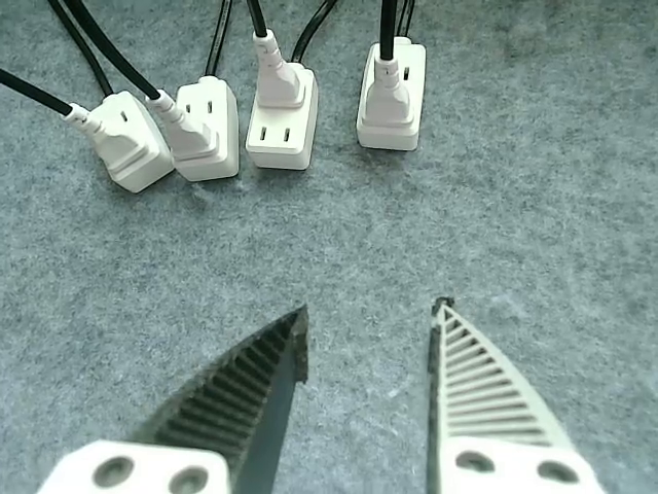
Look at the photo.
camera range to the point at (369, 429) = 20.5cm.
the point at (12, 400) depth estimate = 23.9cm.
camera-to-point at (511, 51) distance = 23.4cm.
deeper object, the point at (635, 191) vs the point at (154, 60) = The point at (154, 60).
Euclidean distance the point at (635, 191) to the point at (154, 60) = 26.2cm.
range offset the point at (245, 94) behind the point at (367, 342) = 4.3cm.
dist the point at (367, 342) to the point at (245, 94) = 15.0cm.
